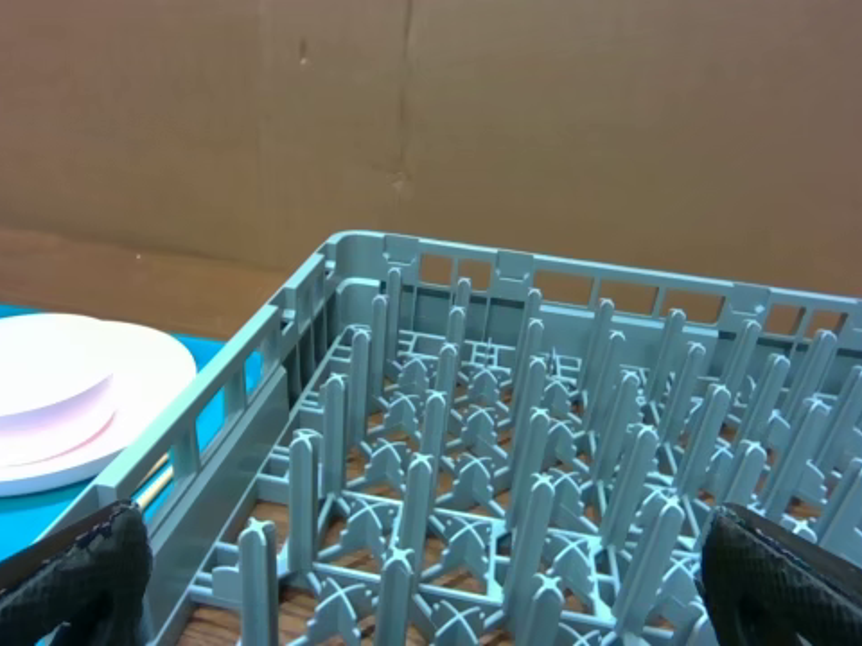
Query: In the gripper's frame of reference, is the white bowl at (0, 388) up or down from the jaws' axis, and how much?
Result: Down: 9.8 centimetres.
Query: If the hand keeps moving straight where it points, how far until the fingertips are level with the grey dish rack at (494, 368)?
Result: Around 34.1 centimetres.
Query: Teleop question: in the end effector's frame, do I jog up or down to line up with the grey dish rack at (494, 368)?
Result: Down.
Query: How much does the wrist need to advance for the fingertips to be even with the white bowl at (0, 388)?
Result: Around 20.5 centimetres.
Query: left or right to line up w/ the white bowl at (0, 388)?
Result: Left.
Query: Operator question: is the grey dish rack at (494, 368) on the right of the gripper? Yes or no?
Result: Yes.
